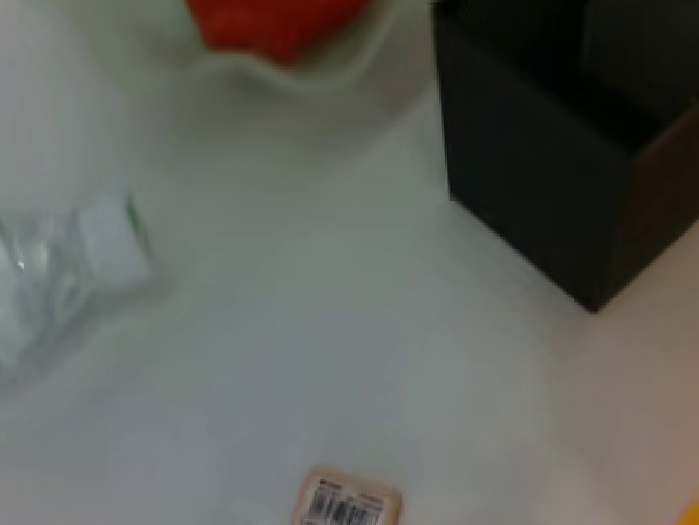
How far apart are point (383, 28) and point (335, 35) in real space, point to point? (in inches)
It comes to 0.8 inches.
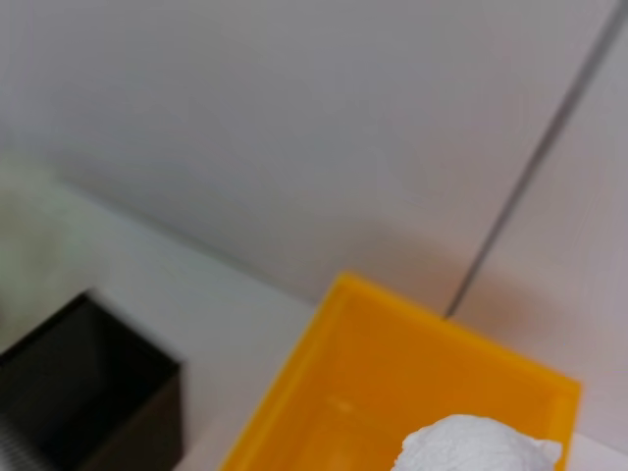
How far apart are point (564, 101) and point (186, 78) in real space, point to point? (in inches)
It comes to 8.7 inches.
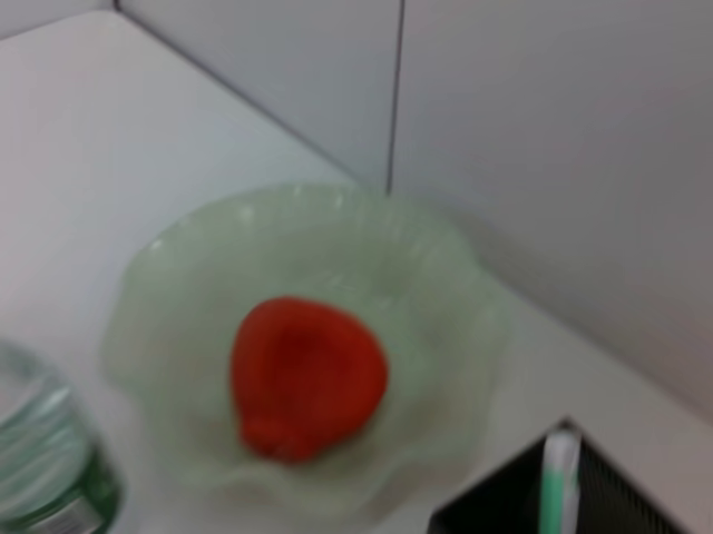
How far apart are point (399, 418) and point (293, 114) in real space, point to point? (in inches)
It comes to 10.8 inches.
